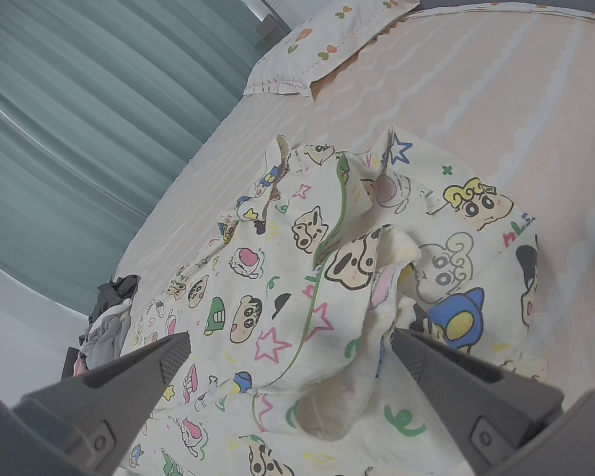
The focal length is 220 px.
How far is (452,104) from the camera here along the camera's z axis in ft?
0.563

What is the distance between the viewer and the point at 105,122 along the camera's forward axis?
39.84 inches

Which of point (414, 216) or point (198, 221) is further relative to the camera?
point (198, 221)

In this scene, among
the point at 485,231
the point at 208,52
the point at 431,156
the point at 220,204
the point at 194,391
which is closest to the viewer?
the point at 485,231

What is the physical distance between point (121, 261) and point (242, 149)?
146.2cm

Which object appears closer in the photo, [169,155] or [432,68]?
[432,68]

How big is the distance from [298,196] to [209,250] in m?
0.172

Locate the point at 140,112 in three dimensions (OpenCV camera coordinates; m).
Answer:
(-1.025, -0.822, 1.082)

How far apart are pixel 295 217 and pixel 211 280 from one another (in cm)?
15.3

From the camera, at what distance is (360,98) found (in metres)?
0.280

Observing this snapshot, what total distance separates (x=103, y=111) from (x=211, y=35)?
87.7 centimetres

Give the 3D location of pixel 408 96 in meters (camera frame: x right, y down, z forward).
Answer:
(0.138, -0.170, 0.218)

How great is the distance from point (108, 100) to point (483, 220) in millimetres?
1806

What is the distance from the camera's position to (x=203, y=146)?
108.8cm

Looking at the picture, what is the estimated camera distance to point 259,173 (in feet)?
1.068

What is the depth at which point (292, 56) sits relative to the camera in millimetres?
387

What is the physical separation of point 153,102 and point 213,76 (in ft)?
1.429

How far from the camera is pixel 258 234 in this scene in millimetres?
272

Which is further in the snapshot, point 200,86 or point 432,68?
point 200,86

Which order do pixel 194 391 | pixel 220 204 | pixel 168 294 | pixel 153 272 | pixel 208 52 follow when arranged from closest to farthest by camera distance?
pixel 194 391
pixel 168 294
pixel 220 204
pixel 153 272
pixel 208 52

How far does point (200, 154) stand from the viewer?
1005 mm

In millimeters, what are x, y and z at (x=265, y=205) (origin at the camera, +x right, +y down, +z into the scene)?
(-39, -40, 262)

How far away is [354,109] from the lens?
0.275m
